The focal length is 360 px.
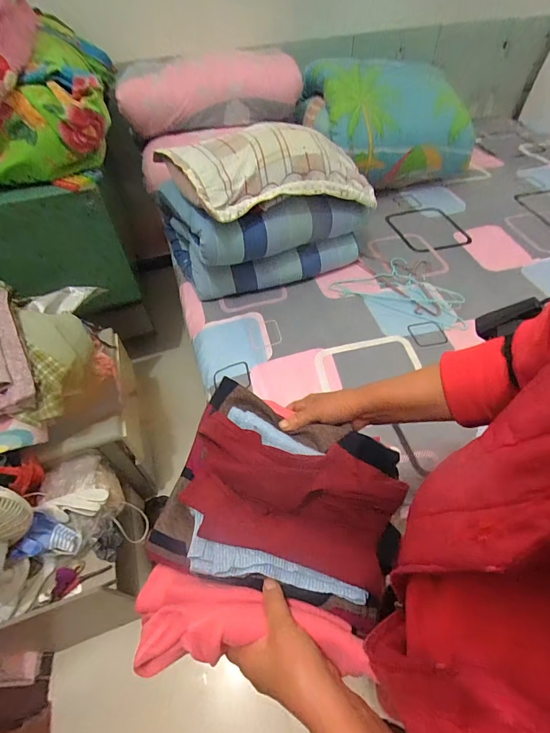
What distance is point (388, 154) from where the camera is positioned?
1399 mm

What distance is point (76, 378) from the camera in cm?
90.5

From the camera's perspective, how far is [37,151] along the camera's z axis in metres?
0.99

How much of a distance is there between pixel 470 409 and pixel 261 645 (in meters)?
0.34

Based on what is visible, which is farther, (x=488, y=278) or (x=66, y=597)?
(x=488, y=278)

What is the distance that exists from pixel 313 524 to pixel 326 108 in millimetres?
1600

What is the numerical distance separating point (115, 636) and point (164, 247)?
5.302 feet

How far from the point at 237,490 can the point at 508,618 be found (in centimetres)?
28.3

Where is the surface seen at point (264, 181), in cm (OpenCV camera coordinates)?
(-2.9, -51.0, 98.9)

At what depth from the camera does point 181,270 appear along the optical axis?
52.63 inches

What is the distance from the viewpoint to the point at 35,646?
1005mm

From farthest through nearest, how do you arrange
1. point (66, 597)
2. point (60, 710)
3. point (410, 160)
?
point (410, 160)
point (60, 710)
point (66, 597)

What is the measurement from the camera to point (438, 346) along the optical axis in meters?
1.08

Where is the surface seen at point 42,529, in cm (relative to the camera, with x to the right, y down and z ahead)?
(-53.7, 37.6, 82.5)

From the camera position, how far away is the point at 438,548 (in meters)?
0.23

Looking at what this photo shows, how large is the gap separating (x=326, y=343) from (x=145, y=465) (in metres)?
0.69

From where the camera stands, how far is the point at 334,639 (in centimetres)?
34.9

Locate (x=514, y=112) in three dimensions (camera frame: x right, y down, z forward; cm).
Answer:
(138.5, -146.6, 206.9)

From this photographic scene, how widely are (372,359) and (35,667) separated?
48.54 inches

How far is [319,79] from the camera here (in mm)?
1349

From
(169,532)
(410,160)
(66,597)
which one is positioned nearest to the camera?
(169,532)

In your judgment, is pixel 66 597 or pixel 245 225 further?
pixel 245 225

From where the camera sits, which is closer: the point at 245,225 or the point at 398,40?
the point at 245,225
